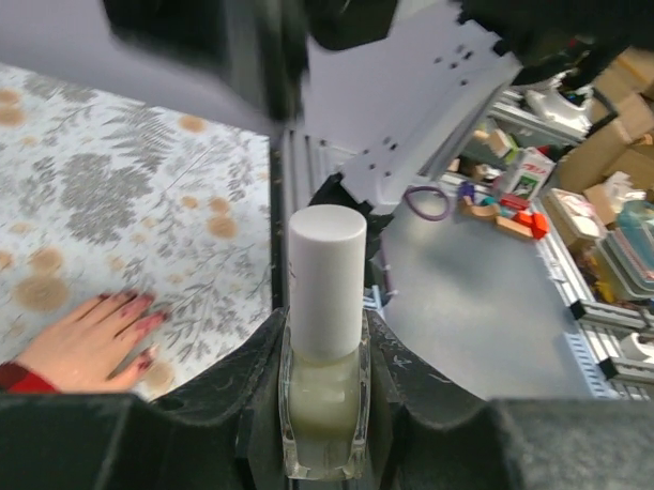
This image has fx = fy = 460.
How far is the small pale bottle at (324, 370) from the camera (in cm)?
10.2
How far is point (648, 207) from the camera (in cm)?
253.0
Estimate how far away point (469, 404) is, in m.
0.076
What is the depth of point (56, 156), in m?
0.568
